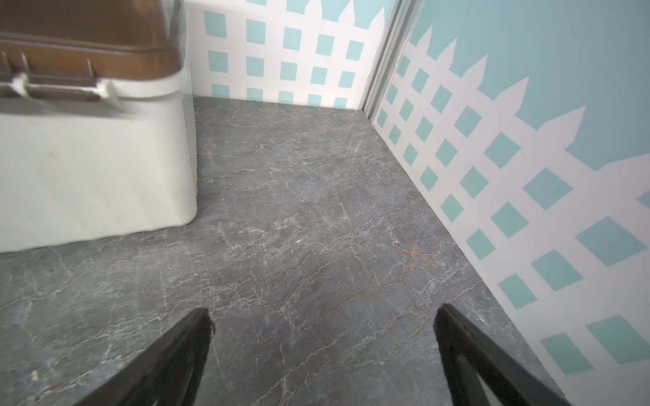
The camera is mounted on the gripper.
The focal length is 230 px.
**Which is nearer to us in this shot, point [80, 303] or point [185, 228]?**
Between point [80, 303] and point [185, 228], the lens is nearest to point [80, 303].

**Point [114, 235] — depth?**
The estimated depth of point [114, 235] from the camera is 18.7 centimeters.

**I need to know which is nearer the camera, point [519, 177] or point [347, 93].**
Between point [519, 177] and point [347, 93], the lens is nearest to point [519, 177].

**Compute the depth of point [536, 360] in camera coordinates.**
Point [536, 360] is at a depth of 20.9 centimeters.

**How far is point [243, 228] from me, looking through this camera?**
Point [243, 228] appears at a camera distance of 23.0 centimeters.

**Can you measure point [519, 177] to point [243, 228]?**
The 3D distance between point [519, 177] and point [243, 228] comes to 31.3 centimeters.

